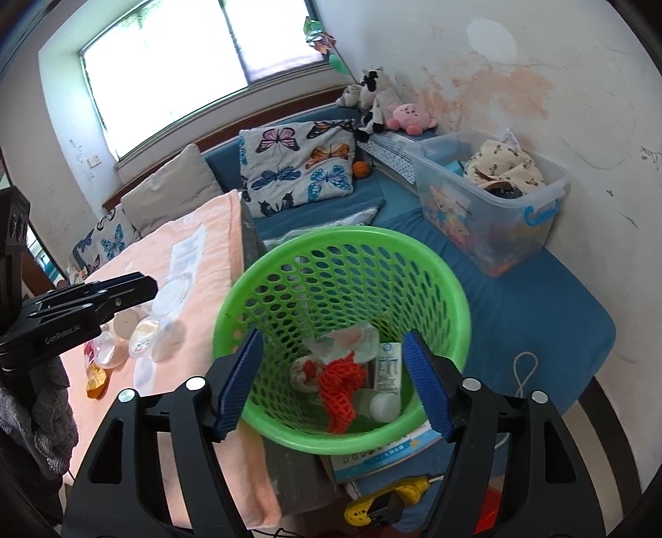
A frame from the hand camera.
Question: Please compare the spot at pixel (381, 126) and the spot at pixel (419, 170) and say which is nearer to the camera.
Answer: The spot at pixel (419, 170) sits closer.

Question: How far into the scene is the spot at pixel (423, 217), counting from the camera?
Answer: Approximately 32.0 inches.

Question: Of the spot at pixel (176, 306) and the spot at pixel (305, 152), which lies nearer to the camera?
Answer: The nearer one is the spot at pixel (176, 306).

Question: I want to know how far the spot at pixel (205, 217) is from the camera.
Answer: Looks like 21.5 inches.

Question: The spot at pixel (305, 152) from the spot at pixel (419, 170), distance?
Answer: About 25.3 inches.

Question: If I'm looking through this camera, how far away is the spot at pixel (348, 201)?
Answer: Around 40.3 inches.

